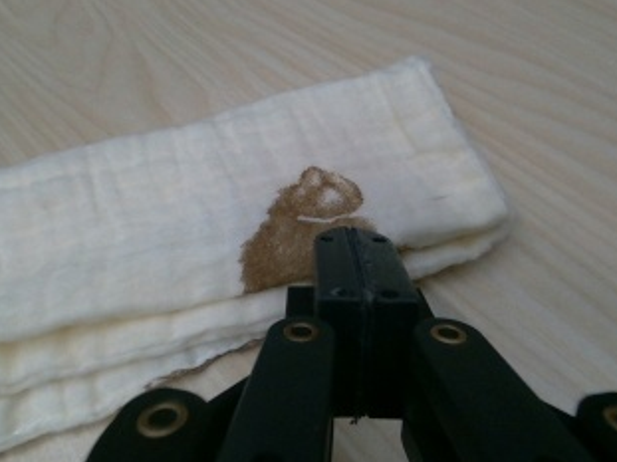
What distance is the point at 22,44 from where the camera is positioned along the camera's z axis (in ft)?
0.620

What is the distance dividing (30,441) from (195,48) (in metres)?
0.152

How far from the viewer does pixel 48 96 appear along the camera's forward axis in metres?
0.172

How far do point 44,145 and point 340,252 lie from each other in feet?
0.433

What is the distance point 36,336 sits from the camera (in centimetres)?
10.1

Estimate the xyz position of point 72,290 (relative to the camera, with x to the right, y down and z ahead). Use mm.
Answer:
(-57, 14, 103)

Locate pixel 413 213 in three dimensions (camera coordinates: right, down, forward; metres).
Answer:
(0.028, -0.005, 0.115)

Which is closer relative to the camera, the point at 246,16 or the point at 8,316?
the point at 8,316

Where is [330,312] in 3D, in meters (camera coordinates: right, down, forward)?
(0.004, 0.014, 0.074)

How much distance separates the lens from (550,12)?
7.24 inches

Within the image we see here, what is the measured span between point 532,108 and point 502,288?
7.5 cm

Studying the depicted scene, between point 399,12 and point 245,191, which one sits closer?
point 245,191

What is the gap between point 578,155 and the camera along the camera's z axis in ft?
0.486

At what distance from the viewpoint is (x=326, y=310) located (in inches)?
2.90

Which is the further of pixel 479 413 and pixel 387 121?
pixel 387 121

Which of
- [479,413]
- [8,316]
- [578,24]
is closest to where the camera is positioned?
[479,413]

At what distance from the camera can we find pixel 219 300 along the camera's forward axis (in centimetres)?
10.3

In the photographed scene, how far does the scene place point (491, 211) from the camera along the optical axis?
0.396 feet

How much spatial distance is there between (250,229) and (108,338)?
0.144 feet

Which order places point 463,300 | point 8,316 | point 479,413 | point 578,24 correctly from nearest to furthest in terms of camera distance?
point 479,413
point 8,316
point 463,300
point 578,24

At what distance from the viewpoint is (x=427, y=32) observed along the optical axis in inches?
7.15

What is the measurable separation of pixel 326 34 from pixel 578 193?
0.116 m

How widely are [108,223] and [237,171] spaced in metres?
0.041
